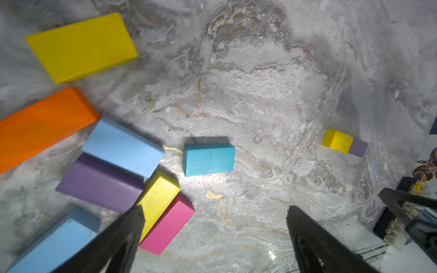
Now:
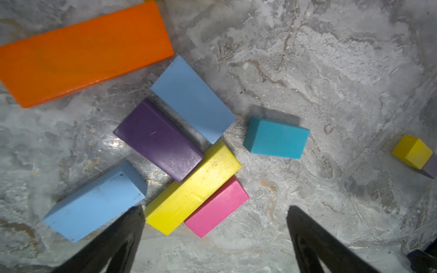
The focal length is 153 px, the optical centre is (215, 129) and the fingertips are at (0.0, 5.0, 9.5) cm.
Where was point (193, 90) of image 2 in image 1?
[119, 142]
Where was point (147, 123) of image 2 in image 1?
[85, 174]
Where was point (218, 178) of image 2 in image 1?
[162, 202]
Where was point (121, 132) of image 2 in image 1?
[63, 187]
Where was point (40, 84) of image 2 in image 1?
out of view
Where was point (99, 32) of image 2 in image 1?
[26, 120]
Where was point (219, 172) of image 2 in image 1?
[161, 197]
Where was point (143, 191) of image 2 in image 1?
[95, 229]
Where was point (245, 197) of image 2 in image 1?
[191, 211]
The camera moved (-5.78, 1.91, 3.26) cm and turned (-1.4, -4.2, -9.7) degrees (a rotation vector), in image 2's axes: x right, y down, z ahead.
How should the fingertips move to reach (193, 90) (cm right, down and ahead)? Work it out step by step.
Match in image 1: (119, 142)
Lens distortion: small
With the camera's turn undone = (119, 142) rotated by (1.4, 4.2, 9.7) degrees = (134, 123)
Parallax in x = 134 − 193 = -59 px
Pixels from centre = 134 − 215 = -81 px
Depth = (focal length × move right − pixels from centre × move ahead) / parallax = (153 × (-5.78) − (-81) × 3.26) / (-59) = (-884.34 − (-264.06)) / (-59) = -620.28 / (-59) = 10.5 cm
Right of the camera ≈ -1.5 cm
Down from the camera ≈ -2.5 cm
Offset = (right, down, depth) − fingertips = (-1.5, -2.5, 10.5) − (0.0, 5.0, 9.5) = (-1.5, -7.5, 1.0) cm
Between the fingers? no
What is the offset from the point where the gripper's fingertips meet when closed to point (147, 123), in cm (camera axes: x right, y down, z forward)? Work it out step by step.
Match in image 1: (85, 174)
Lens distortion: small
With the camera's turn undone = (85, 174) rotated by (1.4, 4.2, 9.7) degrees = (99, 147)
Parallax in x = 99 − 147 = -48 px
Pixels from centre = 99 − 215 = -116 px
Depth = (focal length × move right − pixels from centre × move ahead) / parallax = (153 × (-5.78) − (-116) × 3.26) / (-48) = (-884.34 − (-378.16)) / (-48) = -506.18 / (-48) = 10.5 cm
Right of the camera = (x − centre x) × depth / focal length = (147 − 215) × 10.5 / 153 = -4.7 cm
Down from the camera = (y − centre y) × depth / focal length = (123 − 129) × 10.5 / 153 = -0.4 cm
Offset = (right, down, depth) − fingertips = (-4.7, -0.4, 10.5) − (0.0, 5.0, 9.5) = (-4.7, -5.4, 1.0) cm
Between the fingers? no
